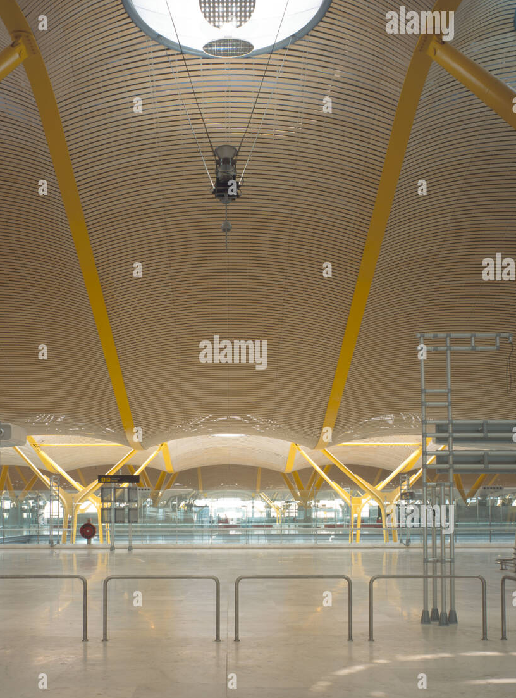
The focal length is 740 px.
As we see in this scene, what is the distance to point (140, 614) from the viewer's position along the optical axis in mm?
12711

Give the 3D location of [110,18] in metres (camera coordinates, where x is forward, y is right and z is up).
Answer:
(14.57, -2.87, 6.40)

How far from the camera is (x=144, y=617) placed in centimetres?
1227

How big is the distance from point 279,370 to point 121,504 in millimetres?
12905

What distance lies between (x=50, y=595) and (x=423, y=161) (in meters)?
12.9

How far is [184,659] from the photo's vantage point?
8929mm

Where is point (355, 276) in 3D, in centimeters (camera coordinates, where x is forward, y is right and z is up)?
(2040, 264, 197)

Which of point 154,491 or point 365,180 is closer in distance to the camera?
point 365,180

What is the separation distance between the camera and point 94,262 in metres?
19.6

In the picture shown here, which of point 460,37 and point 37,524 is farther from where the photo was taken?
point 37,524

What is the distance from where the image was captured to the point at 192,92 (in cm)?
1629

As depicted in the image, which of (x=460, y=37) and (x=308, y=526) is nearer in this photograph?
(x=460, y=37)

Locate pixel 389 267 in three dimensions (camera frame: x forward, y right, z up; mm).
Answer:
(20028, 3514, 2169)

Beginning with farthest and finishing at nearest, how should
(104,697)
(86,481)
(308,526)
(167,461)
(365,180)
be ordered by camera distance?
(86,481) > (167,461) > (308,526) > (365,180) > (104,697)

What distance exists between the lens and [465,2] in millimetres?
14512

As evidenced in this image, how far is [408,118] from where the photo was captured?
16.4 meters

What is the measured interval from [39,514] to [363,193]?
89.4ft

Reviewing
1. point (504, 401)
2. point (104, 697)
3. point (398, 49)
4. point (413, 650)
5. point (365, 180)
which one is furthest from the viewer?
point (504, 401)

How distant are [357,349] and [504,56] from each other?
9683 mm

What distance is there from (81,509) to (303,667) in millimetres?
41786

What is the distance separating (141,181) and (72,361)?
758cm

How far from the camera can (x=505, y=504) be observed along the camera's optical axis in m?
39.7

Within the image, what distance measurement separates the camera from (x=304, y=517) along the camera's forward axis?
3704cm
